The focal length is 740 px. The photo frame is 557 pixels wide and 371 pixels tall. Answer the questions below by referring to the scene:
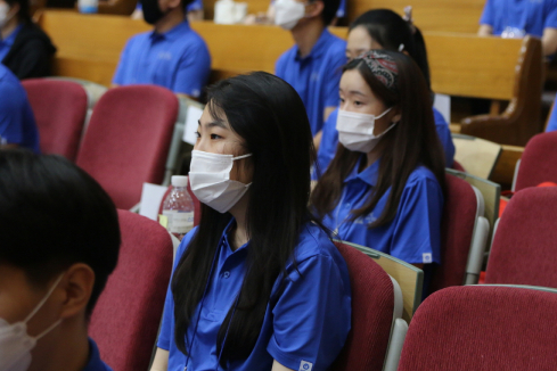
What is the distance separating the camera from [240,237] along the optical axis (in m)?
1.57

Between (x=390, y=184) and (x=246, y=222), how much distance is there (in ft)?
2.44

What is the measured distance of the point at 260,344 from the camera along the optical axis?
143 centimetres

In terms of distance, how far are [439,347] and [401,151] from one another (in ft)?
3.08

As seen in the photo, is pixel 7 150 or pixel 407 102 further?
pixel 407 102

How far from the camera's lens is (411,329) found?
4.46 ft

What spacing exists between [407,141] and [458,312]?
93cm

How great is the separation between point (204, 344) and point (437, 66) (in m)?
3.05

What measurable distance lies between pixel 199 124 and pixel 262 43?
3133 millimetres

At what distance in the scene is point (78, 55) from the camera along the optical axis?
18.2ft

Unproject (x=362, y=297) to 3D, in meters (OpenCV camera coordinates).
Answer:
(0.17, 0.22, 1.45)

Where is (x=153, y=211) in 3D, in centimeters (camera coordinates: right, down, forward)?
(-40, 8, 235)

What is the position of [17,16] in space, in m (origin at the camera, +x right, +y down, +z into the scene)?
(-1.66, -1.08, 4.73)

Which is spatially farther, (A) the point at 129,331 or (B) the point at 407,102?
(B) the point at 407,102

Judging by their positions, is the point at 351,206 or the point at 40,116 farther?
the point at 40,116

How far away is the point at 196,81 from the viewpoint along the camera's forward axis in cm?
422

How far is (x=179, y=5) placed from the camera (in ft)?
14.2

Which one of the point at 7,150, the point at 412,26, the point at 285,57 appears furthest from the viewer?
the point at 285,57

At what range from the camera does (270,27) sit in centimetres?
457

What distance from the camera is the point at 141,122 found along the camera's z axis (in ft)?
10.6

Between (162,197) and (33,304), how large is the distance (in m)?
1.45

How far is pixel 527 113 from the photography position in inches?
159

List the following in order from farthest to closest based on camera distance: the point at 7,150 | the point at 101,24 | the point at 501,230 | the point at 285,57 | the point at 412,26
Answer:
the point at 101,24
the point at 285,57
the point at 412,26
the point at 501,230
the point at 7,150
